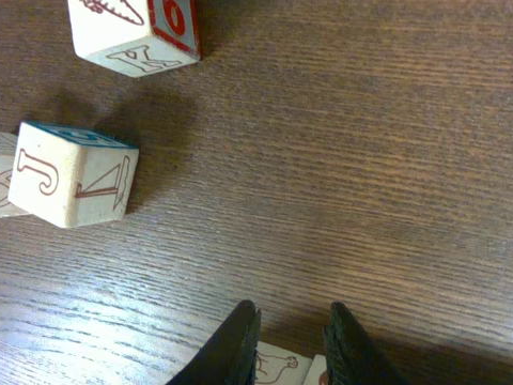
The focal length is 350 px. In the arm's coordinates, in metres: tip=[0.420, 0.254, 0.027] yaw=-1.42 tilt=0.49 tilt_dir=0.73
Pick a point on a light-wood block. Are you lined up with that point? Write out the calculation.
Light-wood block: at (75, 165)
Where the gripper would land: (314, 285)
Gap right in the picture ≈ -0.076 m
Gap up in the picture ≈ 0.043 m
Picture right, in the arm's axes = (cos(yaw), sin(yaw)) = (cos(-1.42), sin(-1.42)) = (0.150, -0.989)
Picture up, in the arm's axes = (-sin(yaw), cos(yaw)) = (0.989, 0.150)
Move = gap right * picture right + gap up * picture up = -0.076 * (0.150, -0.989) + 0.043 * (0.989, 0.150) = (0.031, 0.082) m
New position = tip + move = (0.420, 0.254) + (0.031, 0.082) = (0.451, 0.336) m
Length of the move = sqrt(0.031^2 + 0.082^2) = 0.088 m
Lined up (within 0.02 m)? 0.088 >= 0.02, so no
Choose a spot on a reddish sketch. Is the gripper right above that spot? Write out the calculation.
Reddish sketch: at (42, 167)
Where the gripper would land: (314, 285)
Gap right in the picture ≈ -0.091 m
Gap up in the picture ≈ 0.043 m
Picture right, in the arm's axes = (cos(yaw), sin(yaw)) = (cos(-1.42), sin(-1.42)) = (0.150, -0.989)
Picture up, in the arm's axes = (-sin(yaw), cos(yaw)) = (0.989, 0.150)
Move = gap right * picture right + gap up * picture up = -0.091 * (0.150, -0.989) + 0.043 * (0.989, 0.150) = (0.029, 0.096) m
New position = tip + move = (0.420, 0.254) + (0.029, 0.096) = (0.449, 0.350) m
Length of the move = sqrt(0.029^2 + 0.096^2) = 0.100 m
Lined up (within 0.02 m)? 0.100 >= 0.02, so no
